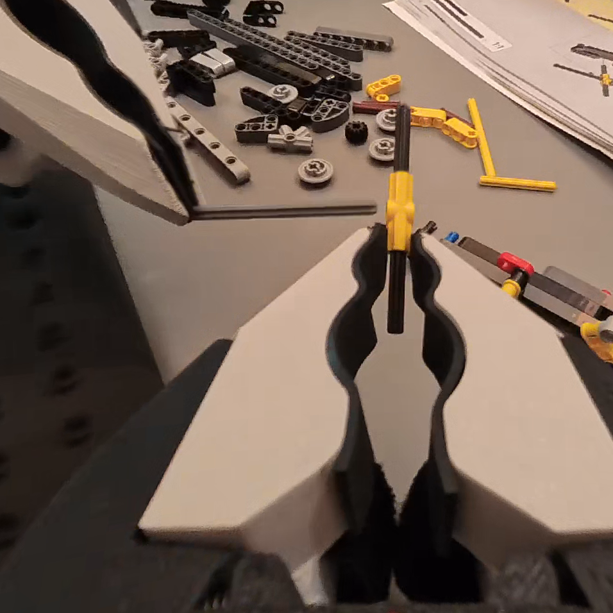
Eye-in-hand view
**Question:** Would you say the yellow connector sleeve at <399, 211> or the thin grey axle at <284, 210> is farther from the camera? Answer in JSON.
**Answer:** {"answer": "thin grey axle"}

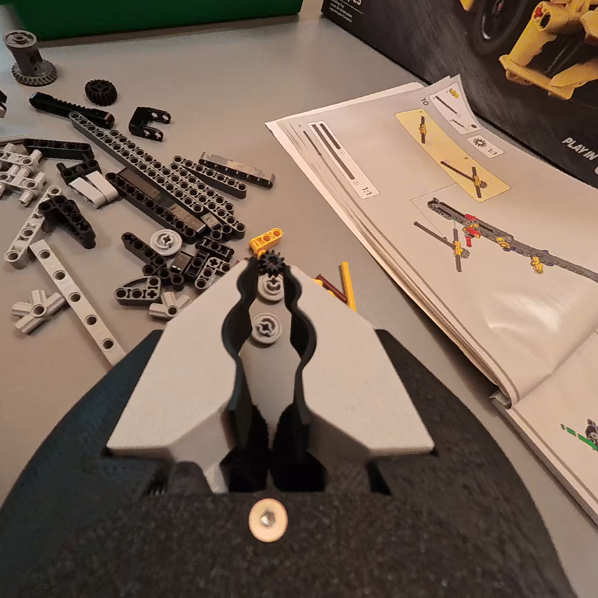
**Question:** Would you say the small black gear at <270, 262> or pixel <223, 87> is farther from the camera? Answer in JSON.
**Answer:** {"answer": "pixel <223, 87>"}

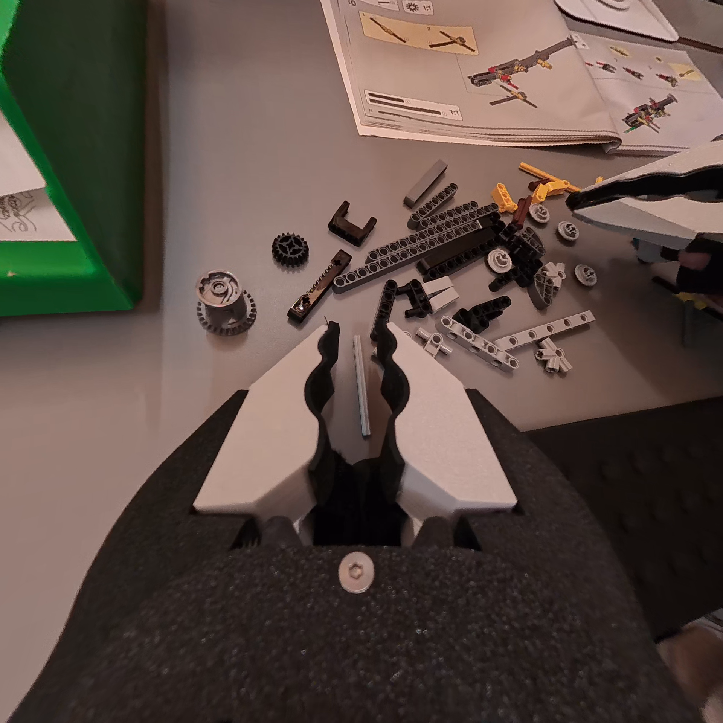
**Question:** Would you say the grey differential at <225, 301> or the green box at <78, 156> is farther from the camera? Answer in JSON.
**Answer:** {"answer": "grey differential"}

